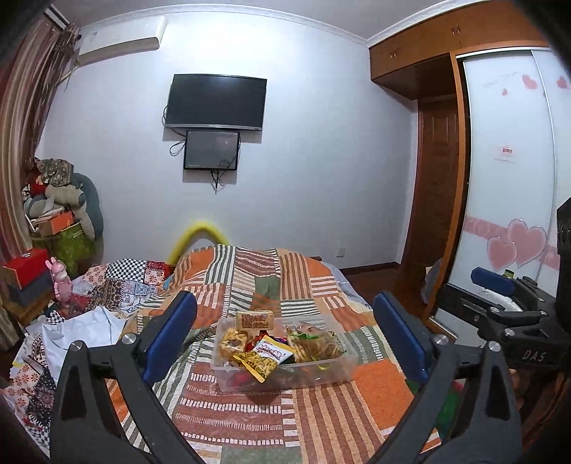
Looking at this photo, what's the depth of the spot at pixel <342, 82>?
164cm
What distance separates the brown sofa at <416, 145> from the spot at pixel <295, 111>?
I'd need a view that shows the brown sofa, and this one doesn't.
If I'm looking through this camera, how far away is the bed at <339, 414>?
26cm
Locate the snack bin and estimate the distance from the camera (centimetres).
<321, 373>, 33cm
